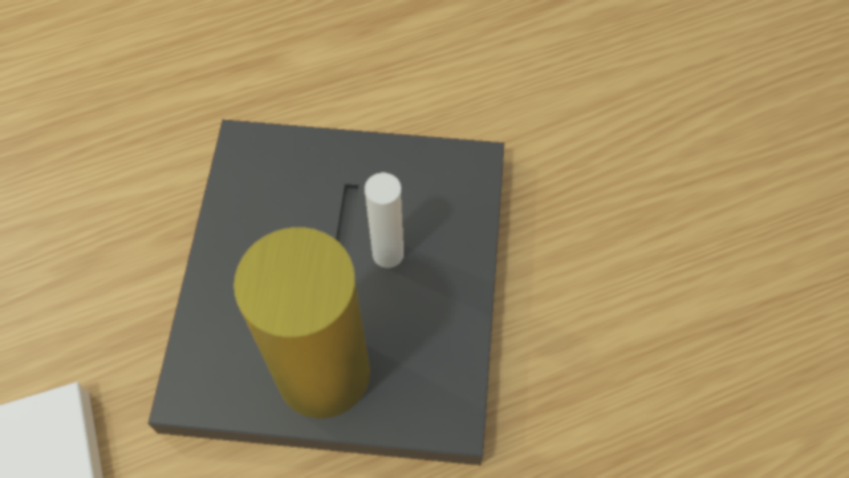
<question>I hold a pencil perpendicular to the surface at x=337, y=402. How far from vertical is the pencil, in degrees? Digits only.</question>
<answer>90</answer>
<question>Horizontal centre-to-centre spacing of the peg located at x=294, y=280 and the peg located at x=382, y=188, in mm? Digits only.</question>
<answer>46</answer>
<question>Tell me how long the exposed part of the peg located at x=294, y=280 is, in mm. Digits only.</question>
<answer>70</answer>
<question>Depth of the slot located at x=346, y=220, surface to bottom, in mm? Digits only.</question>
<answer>3</answer>
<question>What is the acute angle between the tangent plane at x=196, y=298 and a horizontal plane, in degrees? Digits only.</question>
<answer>0</answer>
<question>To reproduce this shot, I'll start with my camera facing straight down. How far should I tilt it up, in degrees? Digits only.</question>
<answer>27</answer>
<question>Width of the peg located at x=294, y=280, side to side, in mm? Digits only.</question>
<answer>29</answer>
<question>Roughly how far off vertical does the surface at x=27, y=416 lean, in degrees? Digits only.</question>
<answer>90</answer>
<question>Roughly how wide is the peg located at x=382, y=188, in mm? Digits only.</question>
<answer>10</answer>
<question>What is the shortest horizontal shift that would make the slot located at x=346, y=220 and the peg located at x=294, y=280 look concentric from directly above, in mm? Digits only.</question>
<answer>55</answer>
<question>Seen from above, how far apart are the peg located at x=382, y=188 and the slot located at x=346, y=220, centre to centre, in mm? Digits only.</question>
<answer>20</answer>
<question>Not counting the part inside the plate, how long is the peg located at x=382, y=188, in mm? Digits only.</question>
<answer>43</answer>
